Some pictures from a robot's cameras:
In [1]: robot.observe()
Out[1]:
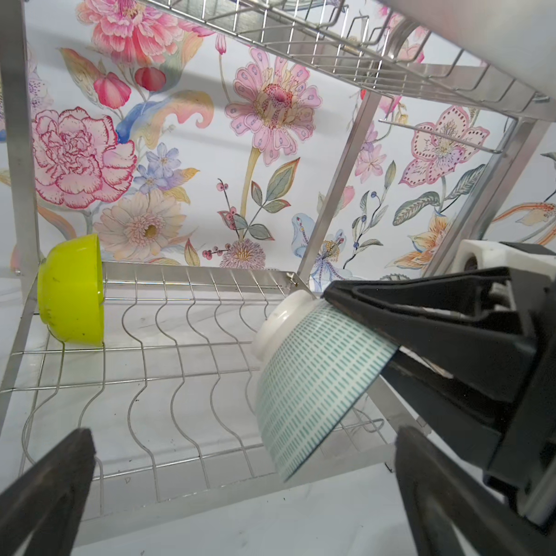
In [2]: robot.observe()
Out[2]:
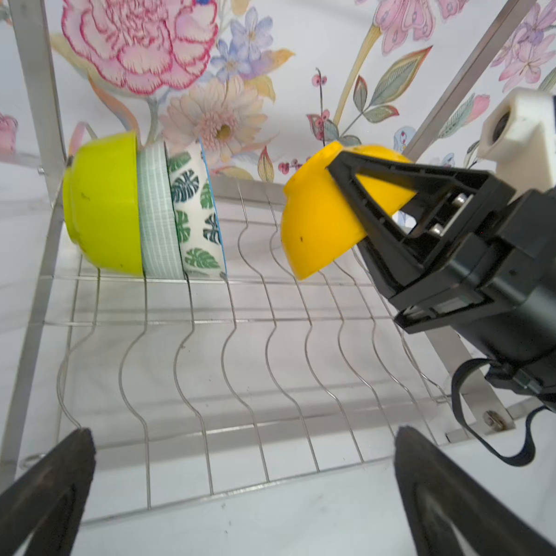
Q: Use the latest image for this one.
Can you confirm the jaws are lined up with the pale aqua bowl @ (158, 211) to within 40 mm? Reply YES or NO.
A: NO
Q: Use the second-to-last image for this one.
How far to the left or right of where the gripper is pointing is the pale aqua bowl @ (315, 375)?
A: Close to 31 mm right.
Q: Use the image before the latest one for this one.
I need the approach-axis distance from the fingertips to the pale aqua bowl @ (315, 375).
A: Roughly 39 mm ahead of the tips.
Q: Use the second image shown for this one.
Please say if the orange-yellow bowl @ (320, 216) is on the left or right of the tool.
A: Right, no doubt.
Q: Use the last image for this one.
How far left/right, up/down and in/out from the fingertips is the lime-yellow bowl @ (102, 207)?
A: 95 mm left, 28 mm up and 150 mm forward, gripper frame.
